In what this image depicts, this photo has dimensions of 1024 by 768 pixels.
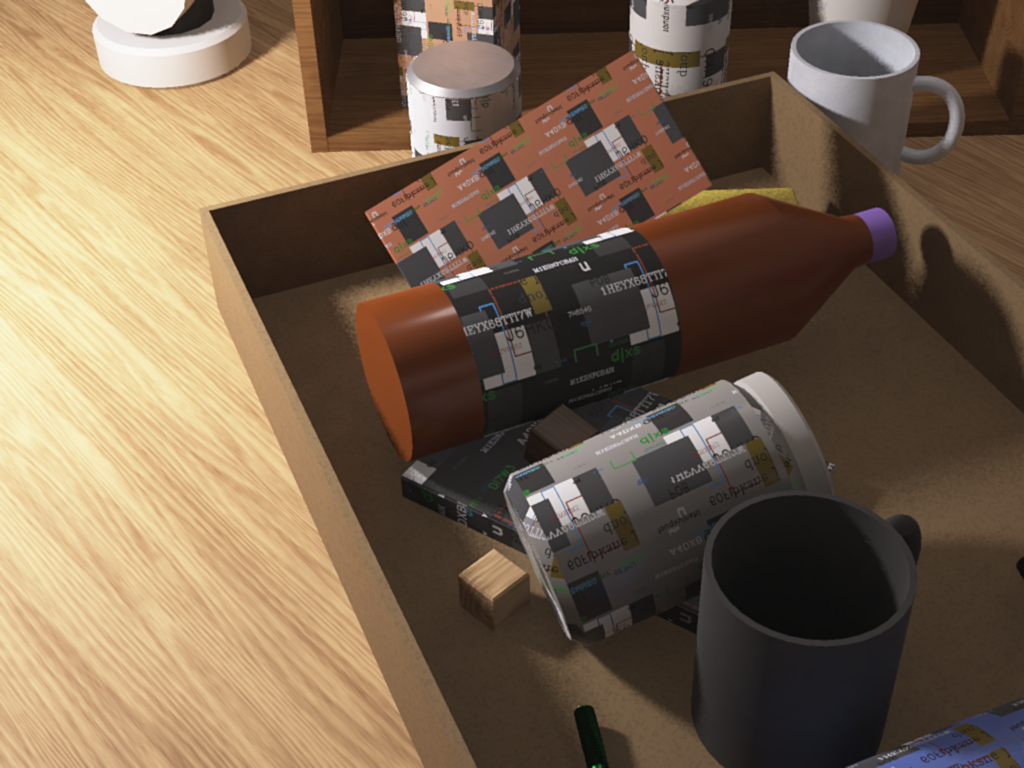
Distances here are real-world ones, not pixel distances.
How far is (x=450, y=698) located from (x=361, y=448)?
0.183m

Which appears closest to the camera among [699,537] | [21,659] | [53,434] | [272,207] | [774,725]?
[774,725]

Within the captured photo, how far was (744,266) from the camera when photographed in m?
0.785

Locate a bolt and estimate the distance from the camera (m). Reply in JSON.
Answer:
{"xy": [590, 737], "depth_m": 0.653}

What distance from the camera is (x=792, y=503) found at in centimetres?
64.6

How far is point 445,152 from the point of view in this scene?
92.4cm

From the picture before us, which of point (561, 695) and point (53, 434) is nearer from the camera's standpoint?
point (561, 695)

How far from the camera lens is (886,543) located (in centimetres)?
63.0

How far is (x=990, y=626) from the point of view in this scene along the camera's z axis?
71.2 cm

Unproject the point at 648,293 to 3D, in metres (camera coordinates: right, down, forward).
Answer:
(0.072, -0.048, 0.770)

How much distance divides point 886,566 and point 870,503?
14.6 centimetres

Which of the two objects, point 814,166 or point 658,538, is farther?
point 814,166

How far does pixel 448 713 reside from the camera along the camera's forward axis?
592mm

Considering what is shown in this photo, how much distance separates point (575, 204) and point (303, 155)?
0.295 m

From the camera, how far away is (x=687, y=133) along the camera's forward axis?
3.252 ft

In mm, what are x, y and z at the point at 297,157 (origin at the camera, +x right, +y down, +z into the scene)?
(-157, -166, 1067)

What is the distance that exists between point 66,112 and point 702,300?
0.589 metres

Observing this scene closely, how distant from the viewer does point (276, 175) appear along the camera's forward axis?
3.442 feet
